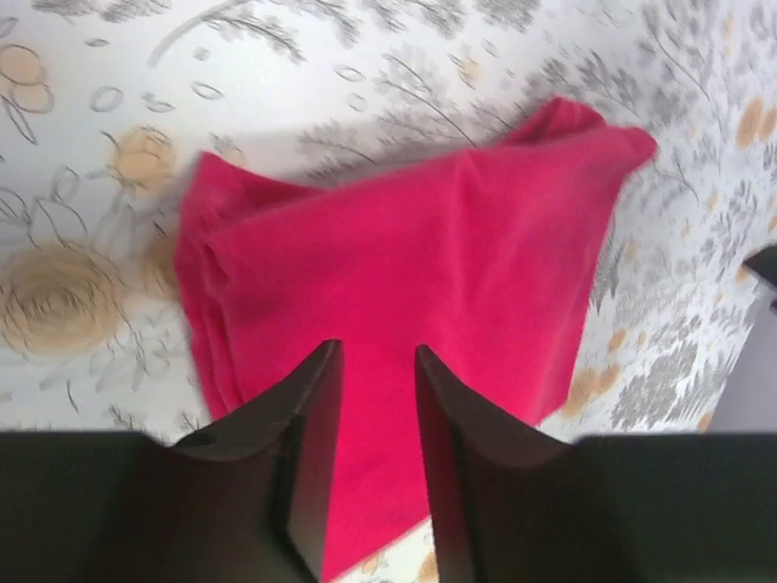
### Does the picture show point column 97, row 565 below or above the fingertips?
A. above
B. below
B. below

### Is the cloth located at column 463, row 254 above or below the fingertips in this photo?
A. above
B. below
A. above

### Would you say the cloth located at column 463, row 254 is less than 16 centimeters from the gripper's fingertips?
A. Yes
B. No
A. Yes

